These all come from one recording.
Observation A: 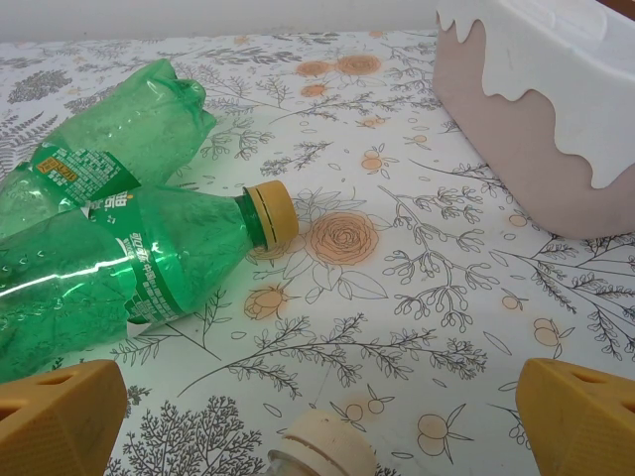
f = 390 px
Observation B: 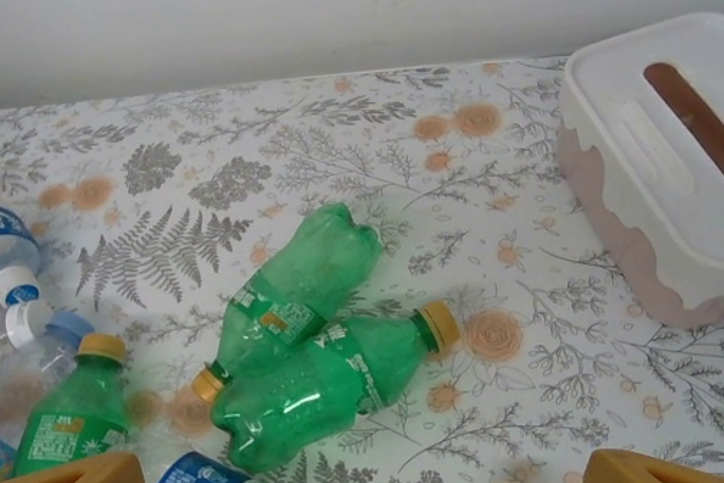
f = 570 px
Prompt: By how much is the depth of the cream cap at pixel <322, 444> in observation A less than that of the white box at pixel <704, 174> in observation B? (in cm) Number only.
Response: 20.6

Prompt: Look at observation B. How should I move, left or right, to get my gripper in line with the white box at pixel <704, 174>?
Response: right

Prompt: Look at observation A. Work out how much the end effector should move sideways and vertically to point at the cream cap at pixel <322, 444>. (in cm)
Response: 0.1 right and 3.9 down

